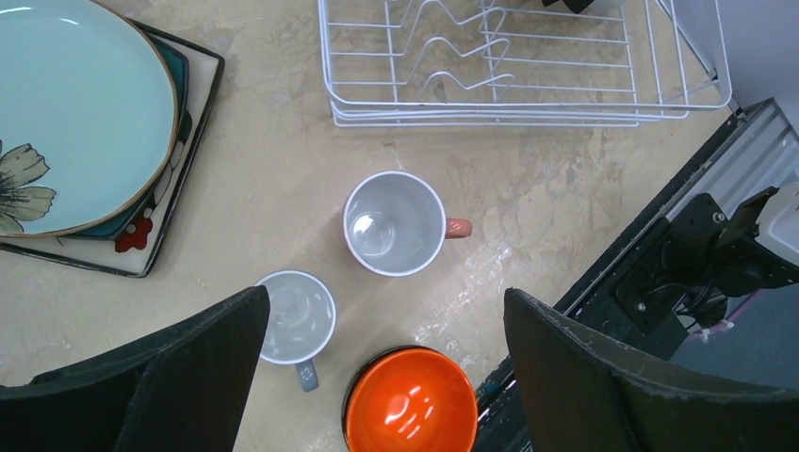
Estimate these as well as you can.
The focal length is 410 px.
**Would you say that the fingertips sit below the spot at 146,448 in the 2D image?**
No.

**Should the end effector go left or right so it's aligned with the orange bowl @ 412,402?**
Right.

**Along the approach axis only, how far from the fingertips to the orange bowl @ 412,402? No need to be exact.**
0.04 m.

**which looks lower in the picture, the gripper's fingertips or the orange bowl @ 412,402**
The orange bowl @ 412,402.

